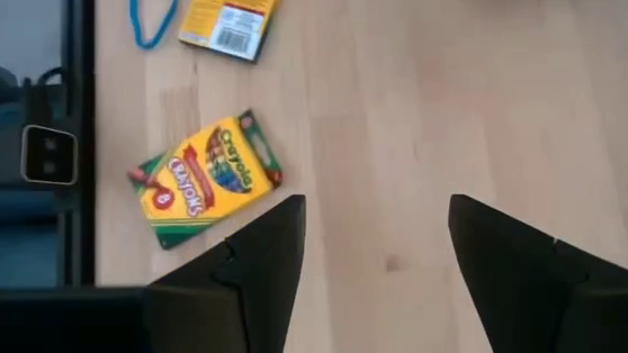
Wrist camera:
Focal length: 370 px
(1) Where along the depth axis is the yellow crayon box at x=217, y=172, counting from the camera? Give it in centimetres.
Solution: 29.2 cm
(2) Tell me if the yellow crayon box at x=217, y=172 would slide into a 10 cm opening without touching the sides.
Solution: yes
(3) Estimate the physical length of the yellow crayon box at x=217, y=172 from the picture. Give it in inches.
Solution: 4.3 in
